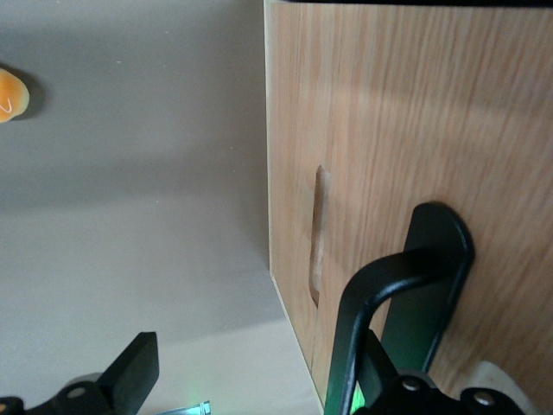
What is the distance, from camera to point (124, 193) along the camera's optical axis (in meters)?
0.35

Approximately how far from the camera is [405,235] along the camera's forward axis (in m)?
0.14

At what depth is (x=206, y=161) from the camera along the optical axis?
1.155 ft

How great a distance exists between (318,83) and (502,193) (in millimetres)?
141

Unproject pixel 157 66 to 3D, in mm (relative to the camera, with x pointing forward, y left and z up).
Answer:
(295, 108, 130)

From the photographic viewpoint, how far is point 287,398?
642 mm

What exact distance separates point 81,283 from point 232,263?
17.7 cm

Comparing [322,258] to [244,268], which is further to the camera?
[244,268]

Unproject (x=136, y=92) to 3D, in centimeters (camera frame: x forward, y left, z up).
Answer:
(30.1, 12.9, 10.9)

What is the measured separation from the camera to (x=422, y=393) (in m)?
0.10

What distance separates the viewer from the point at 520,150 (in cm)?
8.6

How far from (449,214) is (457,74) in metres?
0.04

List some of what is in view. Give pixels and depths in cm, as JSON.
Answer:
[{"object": "top drawer", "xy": [485, 147], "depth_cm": 9.7}]

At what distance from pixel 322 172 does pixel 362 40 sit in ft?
0.29

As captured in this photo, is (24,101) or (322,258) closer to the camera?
(322,258)

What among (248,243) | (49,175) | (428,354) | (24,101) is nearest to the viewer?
(428,354)

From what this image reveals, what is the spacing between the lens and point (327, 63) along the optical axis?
0.19 metres

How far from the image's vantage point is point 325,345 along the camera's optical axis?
10.59 inches
